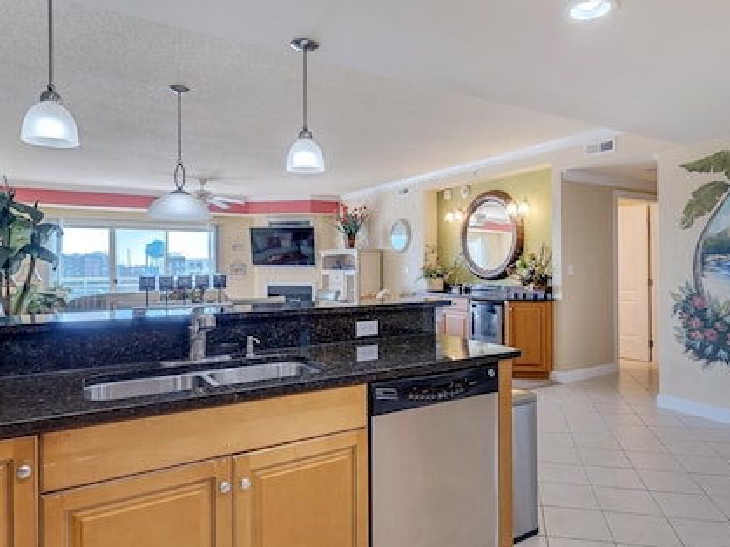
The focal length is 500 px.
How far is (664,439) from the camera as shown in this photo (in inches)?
137

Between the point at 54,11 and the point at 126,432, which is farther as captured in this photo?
the point at 54,11

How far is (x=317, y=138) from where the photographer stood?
4917 millimetres

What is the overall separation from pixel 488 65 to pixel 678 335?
3.15 m

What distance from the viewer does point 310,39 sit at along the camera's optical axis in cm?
220

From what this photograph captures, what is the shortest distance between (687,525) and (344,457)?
6.18 ft

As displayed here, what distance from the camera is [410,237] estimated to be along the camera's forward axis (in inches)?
293

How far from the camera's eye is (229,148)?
18.0 feet

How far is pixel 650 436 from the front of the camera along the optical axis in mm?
3558

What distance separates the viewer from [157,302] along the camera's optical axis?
463cm

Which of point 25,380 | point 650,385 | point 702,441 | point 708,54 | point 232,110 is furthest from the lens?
point 650,385

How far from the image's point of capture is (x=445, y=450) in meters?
1.94

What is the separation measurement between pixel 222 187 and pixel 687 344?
6881 mm

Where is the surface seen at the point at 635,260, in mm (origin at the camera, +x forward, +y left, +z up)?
(6200, -3542, 171)

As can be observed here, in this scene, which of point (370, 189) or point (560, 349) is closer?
point (560, 349)

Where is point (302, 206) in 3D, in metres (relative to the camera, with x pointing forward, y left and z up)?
(9.18, 1.11, 1.24)

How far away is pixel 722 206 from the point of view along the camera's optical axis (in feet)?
12.3

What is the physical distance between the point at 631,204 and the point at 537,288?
212 cm

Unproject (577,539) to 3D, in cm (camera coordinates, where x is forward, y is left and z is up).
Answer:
(232, -102, -126)

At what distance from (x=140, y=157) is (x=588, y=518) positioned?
18.9 feet

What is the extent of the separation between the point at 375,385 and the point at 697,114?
295 centimetres

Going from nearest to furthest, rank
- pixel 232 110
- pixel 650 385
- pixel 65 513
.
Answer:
pixel 65 513 < pixel 232 110 < pixel 650 385
